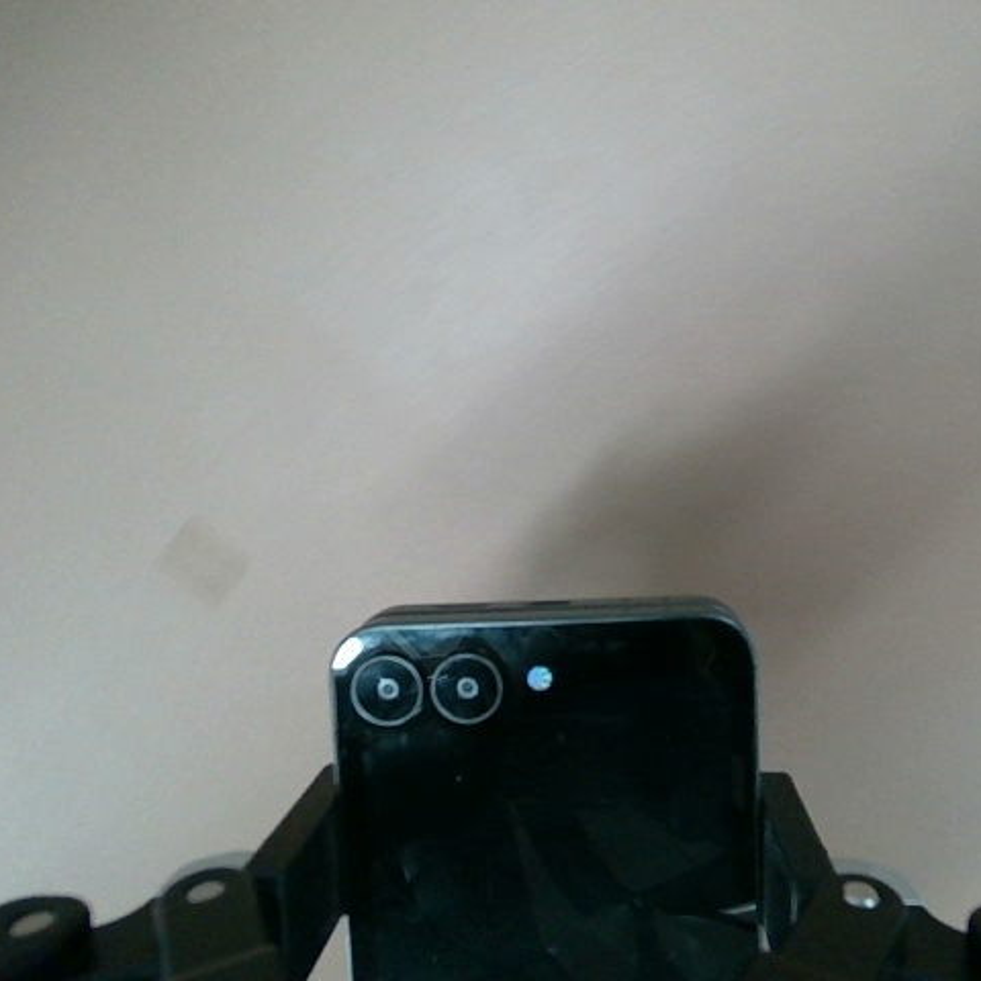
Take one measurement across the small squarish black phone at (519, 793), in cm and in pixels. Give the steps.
Physical size ~ 6.9 cm
Opposite edges: (340, 797), (757, 788)
Size in the image = sqrt((757 - 340)**2 + (797 - 788)**2) = 417 px
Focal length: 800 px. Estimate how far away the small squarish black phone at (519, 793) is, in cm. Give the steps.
Distance from the camera = focal length * physical size / size in the image = 800 * 6.9 / 417 = 13.2 cm
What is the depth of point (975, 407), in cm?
30.2
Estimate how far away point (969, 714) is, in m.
0.330
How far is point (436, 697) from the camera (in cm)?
12.9
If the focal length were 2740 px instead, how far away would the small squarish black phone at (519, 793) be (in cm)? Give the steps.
Distance from the camera = focal length * physical size / size in the image = 2740 * 6.9 / 417 = 45.3 cm
